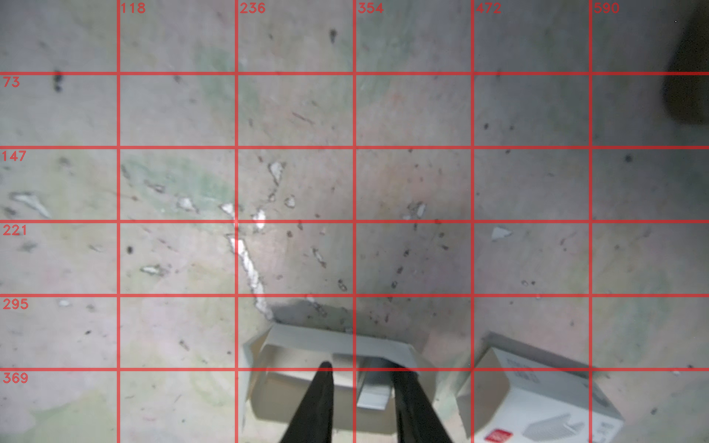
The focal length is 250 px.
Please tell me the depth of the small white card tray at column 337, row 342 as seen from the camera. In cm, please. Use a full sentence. The small white card tray at column 337, row 342 is at a depth of 9.2 centimeters.
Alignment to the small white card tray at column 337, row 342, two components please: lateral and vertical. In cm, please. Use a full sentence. For a straight-on approach to the small white card tray at column 337, row 342, shift the end effector 0.7 centimeters to the left and 1.2 centimeters up.
